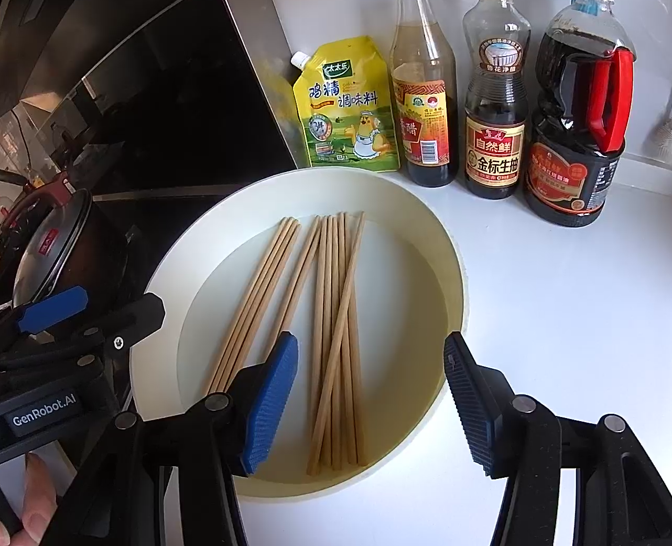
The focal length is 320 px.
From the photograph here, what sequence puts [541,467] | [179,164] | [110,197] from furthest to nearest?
1. [110,197]
2. [179,164]
3. [541,467]

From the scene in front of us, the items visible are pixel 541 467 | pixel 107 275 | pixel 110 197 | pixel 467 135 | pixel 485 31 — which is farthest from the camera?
pixel 110 197

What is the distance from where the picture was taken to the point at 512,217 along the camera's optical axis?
12.01 inches

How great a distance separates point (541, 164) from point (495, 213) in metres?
0.08

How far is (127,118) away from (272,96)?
0.32 m

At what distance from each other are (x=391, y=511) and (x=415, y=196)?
248 mm

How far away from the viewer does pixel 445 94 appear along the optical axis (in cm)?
26.1

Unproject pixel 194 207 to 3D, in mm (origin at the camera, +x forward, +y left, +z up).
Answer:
(488, 236, 105)

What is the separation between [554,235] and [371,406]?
0.25 m

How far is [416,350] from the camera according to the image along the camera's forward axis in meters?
0.24

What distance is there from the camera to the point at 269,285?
1.007ft

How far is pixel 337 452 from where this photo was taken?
0.20 metres

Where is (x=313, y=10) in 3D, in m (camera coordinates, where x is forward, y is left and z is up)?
(0.280, 0.035, 0.301)

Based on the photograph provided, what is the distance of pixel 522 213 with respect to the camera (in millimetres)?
303

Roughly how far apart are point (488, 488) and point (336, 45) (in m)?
0.46

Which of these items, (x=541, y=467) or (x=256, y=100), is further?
(x=256, y=100)

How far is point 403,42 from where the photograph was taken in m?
0.24

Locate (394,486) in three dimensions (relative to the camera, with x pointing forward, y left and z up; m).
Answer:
(0.200, -0.040, -0.160)

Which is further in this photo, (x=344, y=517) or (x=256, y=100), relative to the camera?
(x=256, y=100)

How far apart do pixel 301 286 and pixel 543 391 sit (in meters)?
0.23

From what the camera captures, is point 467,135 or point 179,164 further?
point 179,164

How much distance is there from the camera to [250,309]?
0.30 m

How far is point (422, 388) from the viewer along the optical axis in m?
0.22
